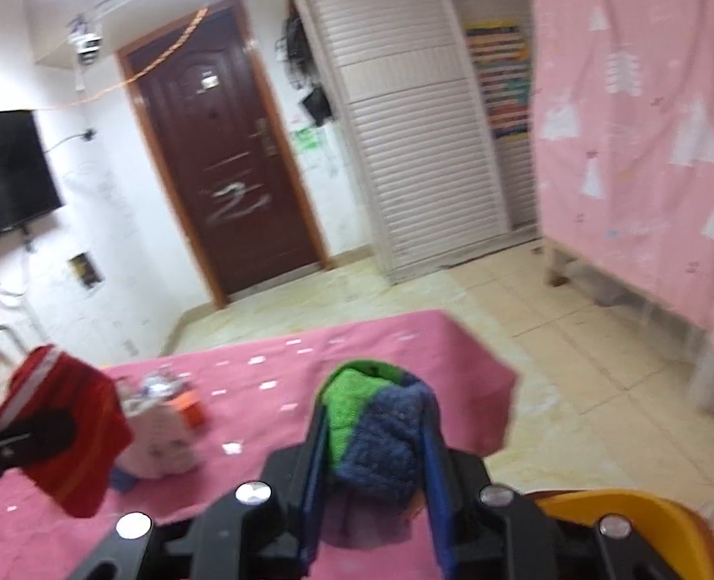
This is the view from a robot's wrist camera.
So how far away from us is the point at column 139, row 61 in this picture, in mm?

2023 millimetres

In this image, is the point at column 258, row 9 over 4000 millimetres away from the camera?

no

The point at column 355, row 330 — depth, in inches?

15.2 inches

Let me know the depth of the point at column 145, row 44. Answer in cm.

196.6 centimetres

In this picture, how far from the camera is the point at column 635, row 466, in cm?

78.8 centimetres

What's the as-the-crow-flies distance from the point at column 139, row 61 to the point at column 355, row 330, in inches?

106.4 inches

